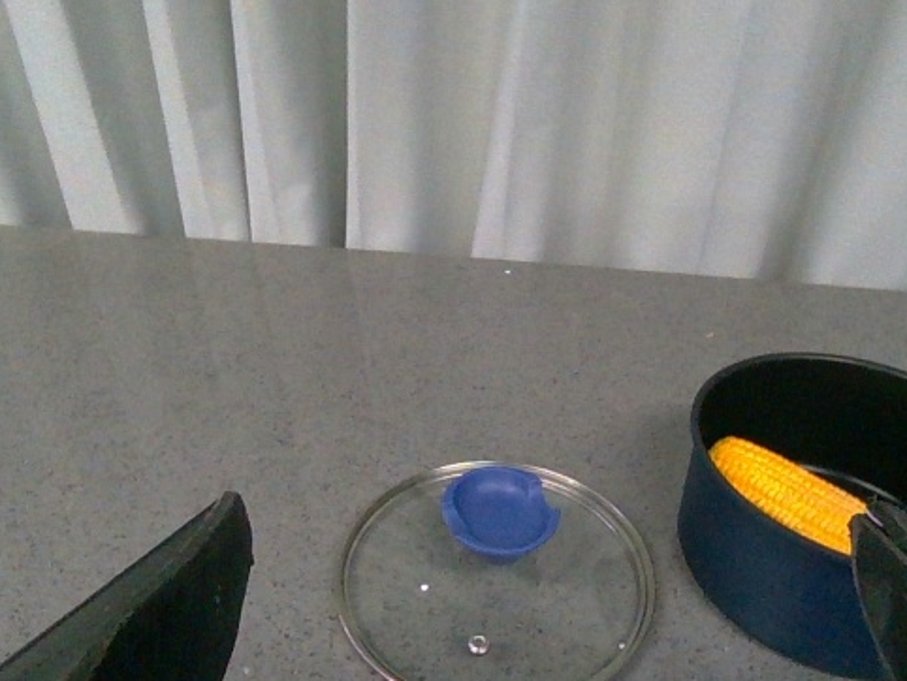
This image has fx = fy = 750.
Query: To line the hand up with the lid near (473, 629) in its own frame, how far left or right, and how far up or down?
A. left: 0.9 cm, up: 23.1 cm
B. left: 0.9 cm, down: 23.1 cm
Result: B. left: 0.9 cm, down: 23.1 cm
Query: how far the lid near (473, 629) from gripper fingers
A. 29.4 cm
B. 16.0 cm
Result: A. 29.4 cm
